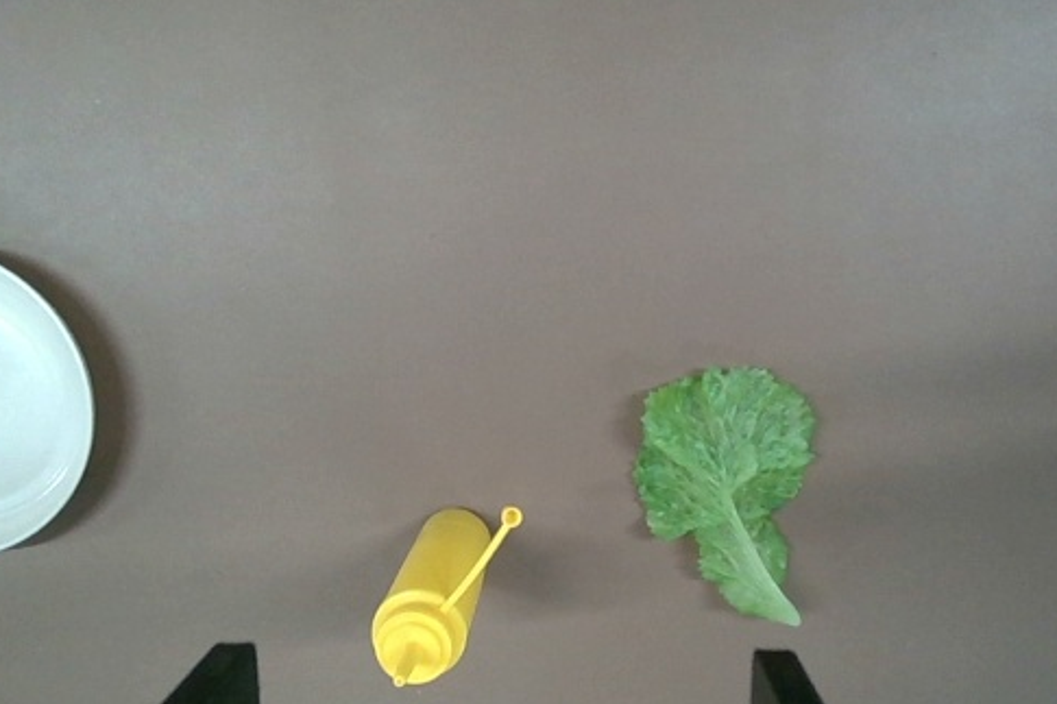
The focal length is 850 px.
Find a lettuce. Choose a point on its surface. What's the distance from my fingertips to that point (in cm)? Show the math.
Where the fingertips would meet: pixel (512, 670), depth ≈ 16.4 cm
Lettuce: pixel (722, 467), depth ≈ 52.9 cm
Ahead = object depth - fingertip depth = 52.9 - 16.4 = 36.5 cm
Right of the fingertips ≈ 10.7 cm
Down from the fingertips ≈ 0.6 cm
Distance = √(ahead² + right² + down²) = √(36.5² + 10.7² + 0.6²) = 38.0 cm
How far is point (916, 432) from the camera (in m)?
0.547
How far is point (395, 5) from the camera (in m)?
0.507
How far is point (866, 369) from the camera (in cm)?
54.1
